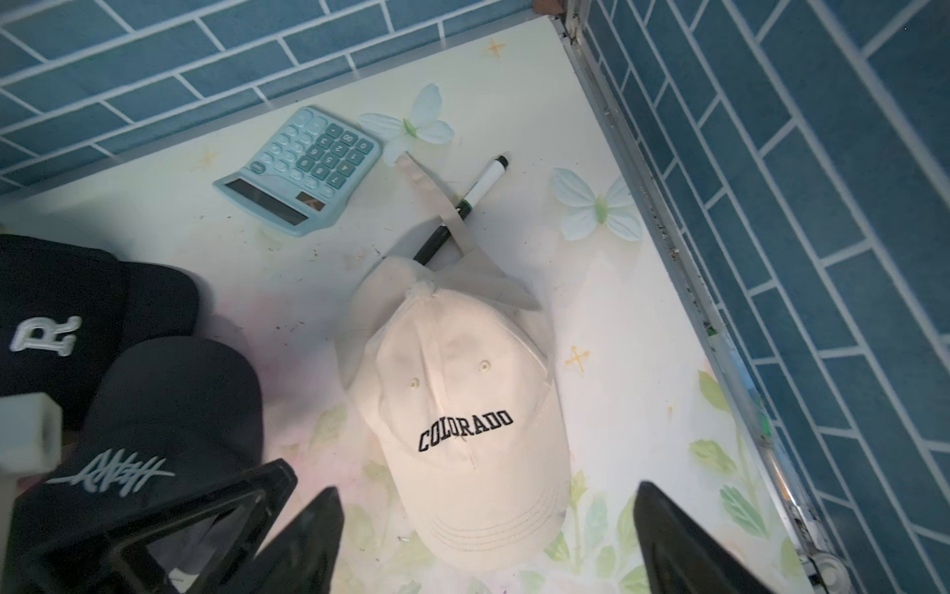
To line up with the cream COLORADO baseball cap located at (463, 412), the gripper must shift left.
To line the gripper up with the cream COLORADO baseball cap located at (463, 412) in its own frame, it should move 0.6 inches left and 3.9 inches down.
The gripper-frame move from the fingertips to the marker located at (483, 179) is 0.1 inches right, 1.6 inches up and 13.4 inches forward.
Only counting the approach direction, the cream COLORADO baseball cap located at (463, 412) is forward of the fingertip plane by 5.5 inches.
